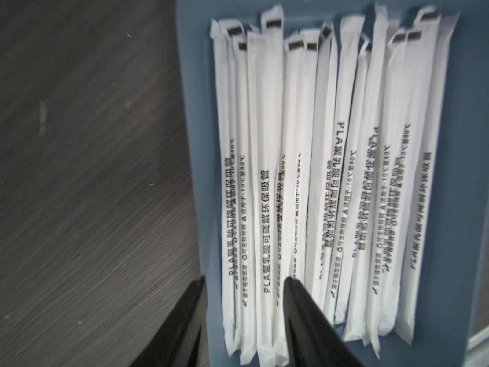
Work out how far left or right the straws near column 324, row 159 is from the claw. right by 6.1 centimeters
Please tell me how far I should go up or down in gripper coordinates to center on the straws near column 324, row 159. up by 3.2 centimeters
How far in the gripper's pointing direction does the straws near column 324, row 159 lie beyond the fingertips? 7.6 centimeters
